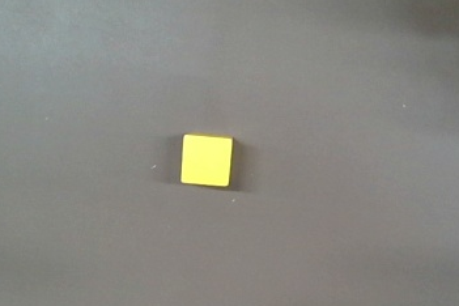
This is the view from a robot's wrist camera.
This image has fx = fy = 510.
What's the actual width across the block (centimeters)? 5.0 centimeters
